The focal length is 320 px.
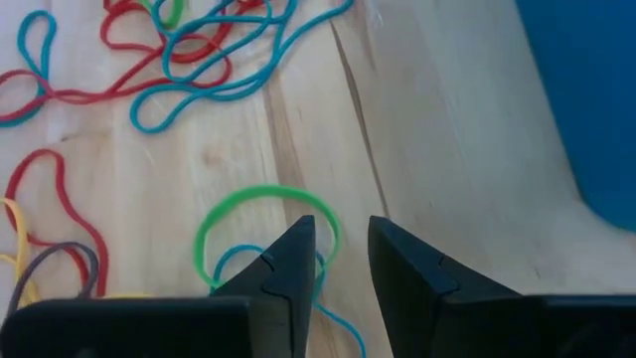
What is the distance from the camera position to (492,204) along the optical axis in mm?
136

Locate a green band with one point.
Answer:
(263, 190)

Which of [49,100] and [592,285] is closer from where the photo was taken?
[592,285]

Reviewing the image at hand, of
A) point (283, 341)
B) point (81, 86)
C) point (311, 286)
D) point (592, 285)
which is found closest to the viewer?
point (283, 341)

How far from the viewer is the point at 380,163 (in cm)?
14.8

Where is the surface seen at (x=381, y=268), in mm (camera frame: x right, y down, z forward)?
(18, 26, 92)

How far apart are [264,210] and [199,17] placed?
4.88 inches

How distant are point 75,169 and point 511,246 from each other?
0.218 metres

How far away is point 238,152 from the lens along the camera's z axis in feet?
0.531

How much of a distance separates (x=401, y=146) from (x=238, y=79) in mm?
93

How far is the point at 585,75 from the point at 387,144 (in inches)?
2.98

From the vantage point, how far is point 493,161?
0.460 feet

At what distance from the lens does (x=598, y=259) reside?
0.407ft

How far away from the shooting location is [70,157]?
17.8 cm

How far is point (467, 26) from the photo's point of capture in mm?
160

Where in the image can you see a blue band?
(234,261)

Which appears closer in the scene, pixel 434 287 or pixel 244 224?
pixel 434 287

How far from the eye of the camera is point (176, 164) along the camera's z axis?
16.6 cm

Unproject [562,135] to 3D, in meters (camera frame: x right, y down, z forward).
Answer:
(0.104, -0.018, 0.135)
